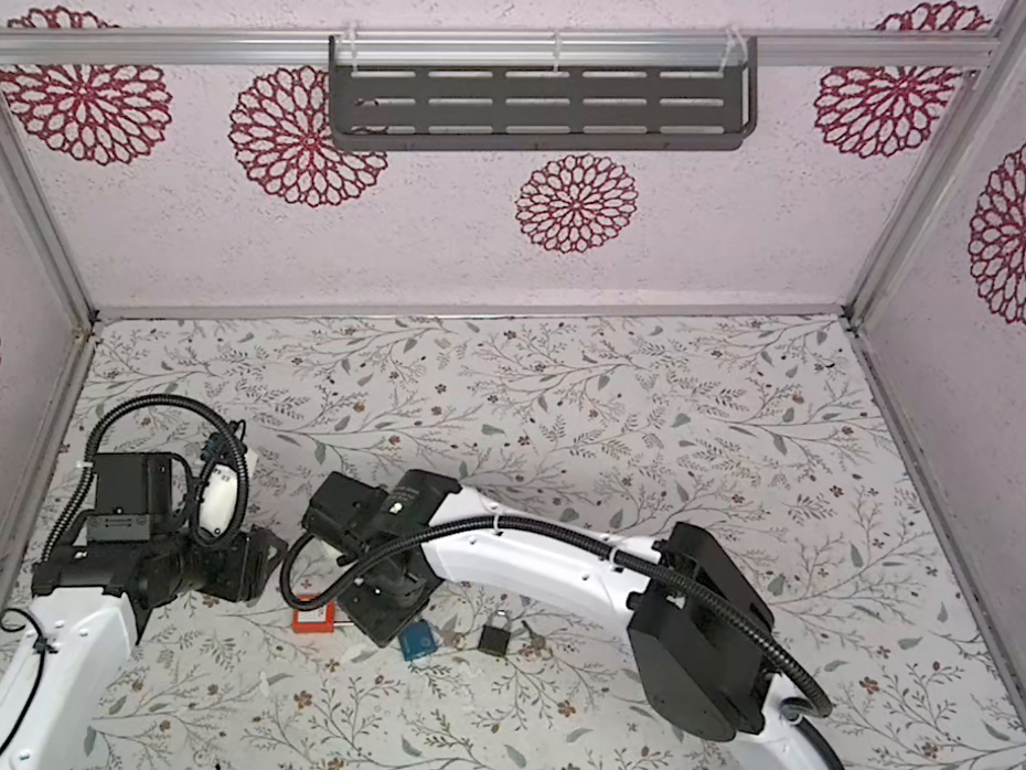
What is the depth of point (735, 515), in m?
1.025
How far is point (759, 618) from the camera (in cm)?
58.1
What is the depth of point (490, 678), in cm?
89.1
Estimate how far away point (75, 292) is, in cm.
121.5
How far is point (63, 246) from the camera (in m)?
1.168
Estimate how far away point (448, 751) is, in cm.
84.4
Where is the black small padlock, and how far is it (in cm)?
(497, 642), 91.5 cm
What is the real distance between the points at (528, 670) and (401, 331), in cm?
53.1
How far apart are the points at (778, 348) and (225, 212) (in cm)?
81.6
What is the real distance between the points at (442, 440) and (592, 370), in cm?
24.9
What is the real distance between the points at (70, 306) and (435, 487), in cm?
80.8
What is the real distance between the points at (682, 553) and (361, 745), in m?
0.458
